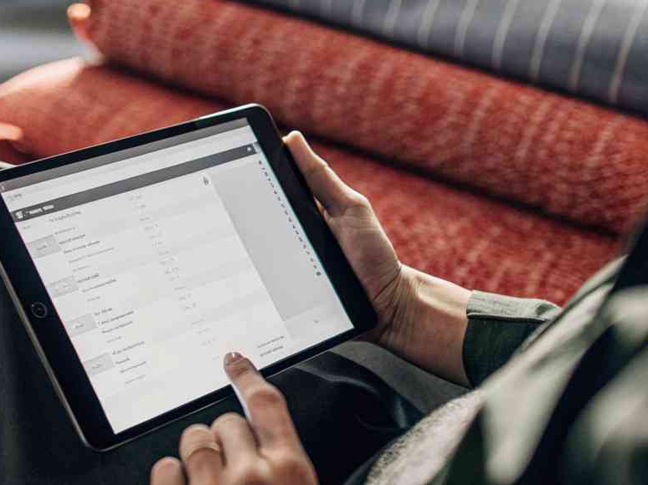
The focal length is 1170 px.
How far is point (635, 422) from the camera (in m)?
0.537
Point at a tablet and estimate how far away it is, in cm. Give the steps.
Position in the image: (167, 269)
Opposite edges: (2, 276), (346, 262)
Apparent span = √((346 - 2)² + (276 - 262)²) = 344 px
Actual span ≈ 22.5 cm
Depth = focal length × actual span / apparent span = 1170 × 22.5 / 344 = 76.5 cm
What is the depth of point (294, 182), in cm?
83.7
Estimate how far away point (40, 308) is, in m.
0.725
